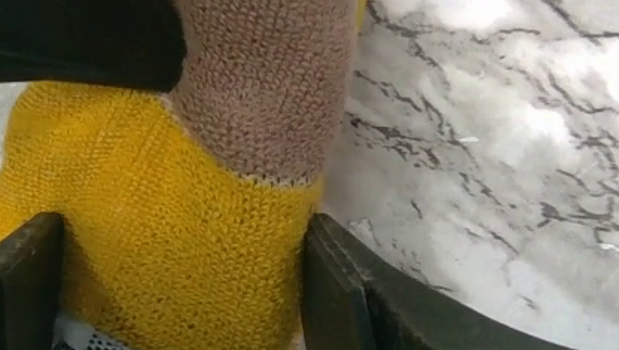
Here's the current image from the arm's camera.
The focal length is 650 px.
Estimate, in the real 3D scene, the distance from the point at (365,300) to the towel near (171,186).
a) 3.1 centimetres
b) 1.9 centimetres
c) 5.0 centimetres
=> c
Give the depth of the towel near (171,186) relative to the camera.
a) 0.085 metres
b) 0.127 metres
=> b
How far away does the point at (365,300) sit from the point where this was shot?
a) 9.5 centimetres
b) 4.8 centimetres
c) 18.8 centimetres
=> a
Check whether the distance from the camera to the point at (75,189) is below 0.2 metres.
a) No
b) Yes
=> b
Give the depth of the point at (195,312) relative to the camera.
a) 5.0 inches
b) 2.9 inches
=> a
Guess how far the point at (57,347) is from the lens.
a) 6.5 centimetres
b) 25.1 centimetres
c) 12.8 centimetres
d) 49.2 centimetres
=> c
